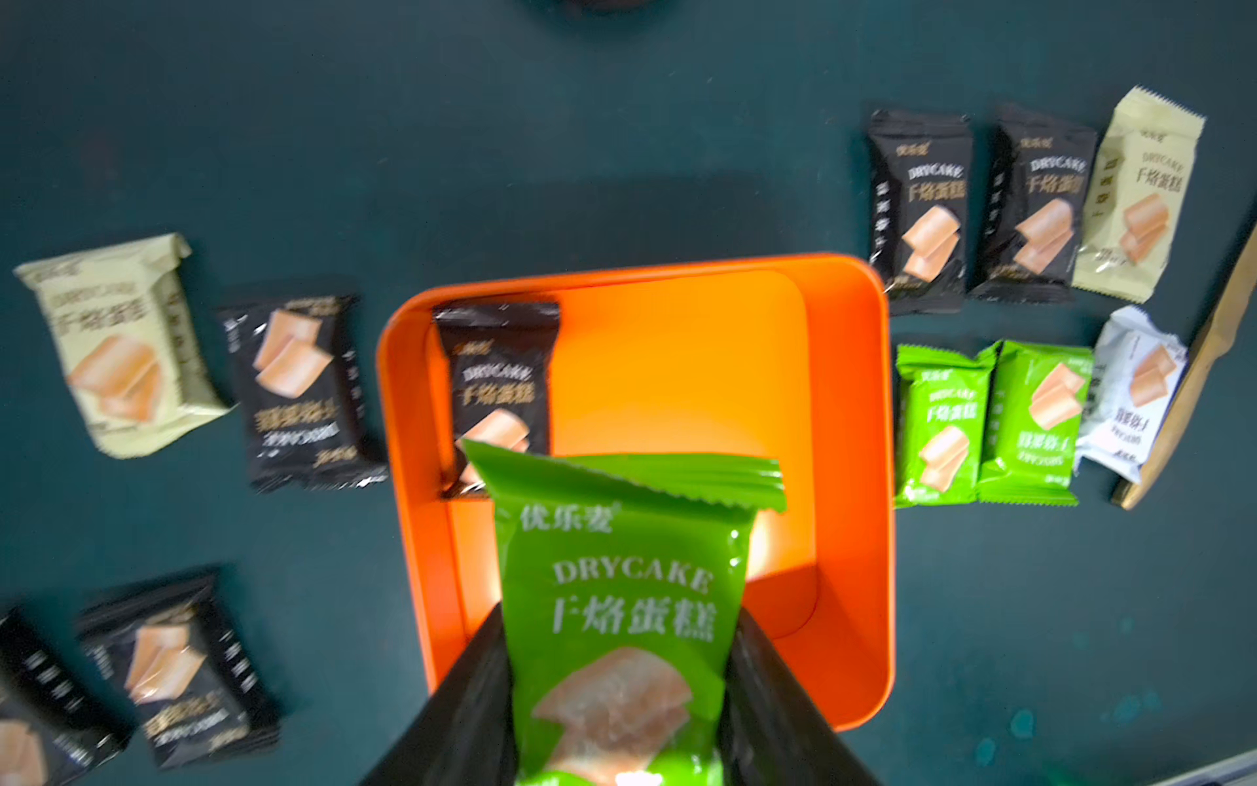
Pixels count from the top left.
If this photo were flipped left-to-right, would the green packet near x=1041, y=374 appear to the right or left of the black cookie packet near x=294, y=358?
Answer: left
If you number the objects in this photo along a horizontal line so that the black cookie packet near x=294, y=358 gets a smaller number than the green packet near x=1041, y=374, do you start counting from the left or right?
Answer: left
